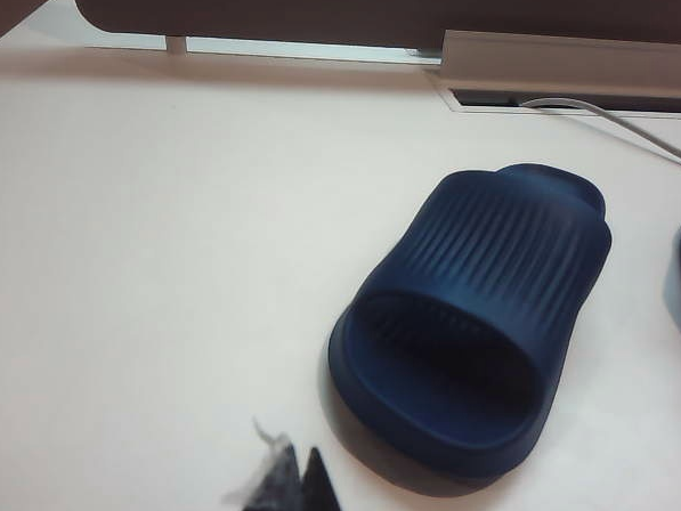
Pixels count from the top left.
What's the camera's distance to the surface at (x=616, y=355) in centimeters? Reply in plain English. It's 28.7 centimeters away.
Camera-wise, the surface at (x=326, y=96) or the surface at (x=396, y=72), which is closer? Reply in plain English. It looks like the surface at (x=326, y=96) is nearer.
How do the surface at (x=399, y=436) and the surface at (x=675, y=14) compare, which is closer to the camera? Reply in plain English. The closer one is the surface at (x=399, y=436).
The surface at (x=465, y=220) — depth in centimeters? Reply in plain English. About 26.6 centimeters.
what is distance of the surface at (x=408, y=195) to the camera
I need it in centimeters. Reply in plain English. 40.8 centimeters.
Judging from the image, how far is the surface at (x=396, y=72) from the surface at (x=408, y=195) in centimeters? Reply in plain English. 30.3 centimeters or so.
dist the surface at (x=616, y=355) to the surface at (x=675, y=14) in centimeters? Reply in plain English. Looks like 58.9 centimeters.
